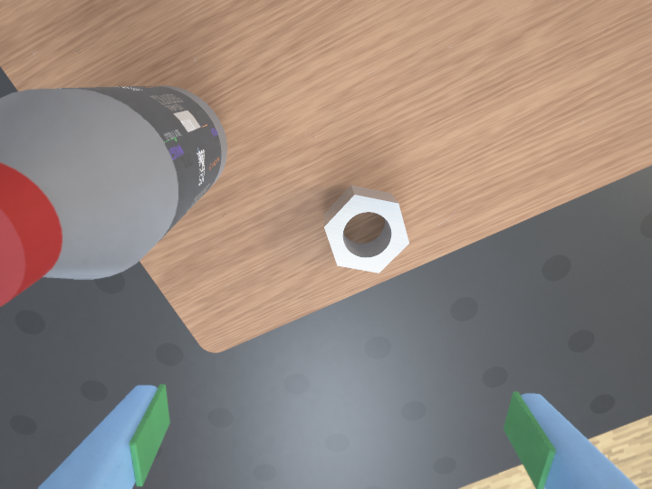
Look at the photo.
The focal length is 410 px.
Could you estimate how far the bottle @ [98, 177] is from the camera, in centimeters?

about 10 cm

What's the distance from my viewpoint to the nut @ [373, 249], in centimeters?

about 22 cm

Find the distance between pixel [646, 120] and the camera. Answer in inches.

about 8 in

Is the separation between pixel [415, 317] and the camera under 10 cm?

nope

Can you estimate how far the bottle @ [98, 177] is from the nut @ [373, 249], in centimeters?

about 14 cm

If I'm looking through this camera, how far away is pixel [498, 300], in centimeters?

about 25 cm

